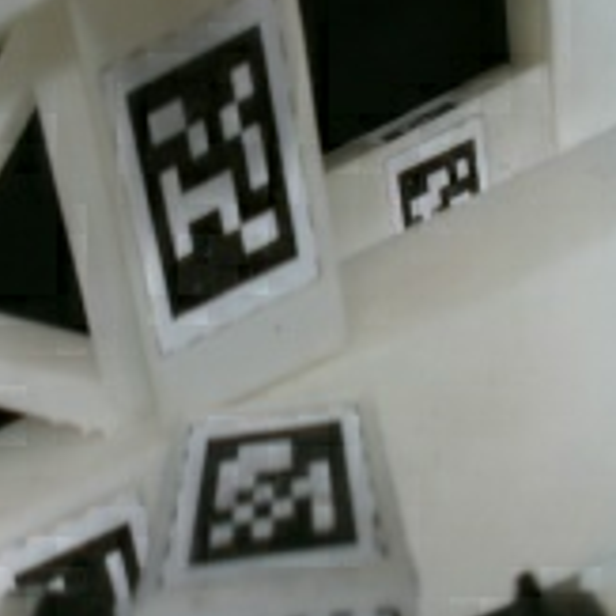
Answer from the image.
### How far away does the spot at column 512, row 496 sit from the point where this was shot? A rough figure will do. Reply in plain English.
Somewhere near 9cm.

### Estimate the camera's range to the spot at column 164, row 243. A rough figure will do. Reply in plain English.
Maybe 8cm.

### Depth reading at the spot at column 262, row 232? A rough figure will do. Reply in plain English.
I'd say 8cm.

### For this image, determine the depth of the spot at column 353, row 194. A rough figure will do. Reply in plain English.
About 15cm.

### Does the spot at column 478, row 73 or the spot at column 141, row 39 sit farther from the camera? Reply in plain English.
The spot at column 478, row 73 is farther.

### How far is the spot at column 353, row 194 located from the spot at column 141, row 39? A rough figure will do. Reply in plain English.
Estimated: 8cm.

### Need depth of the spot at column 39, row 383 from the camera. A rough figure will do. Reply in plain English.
It's about 9cm away.

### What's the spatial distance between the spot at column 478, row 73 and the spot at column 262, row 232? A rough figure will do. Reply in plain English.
Close to 12cm.

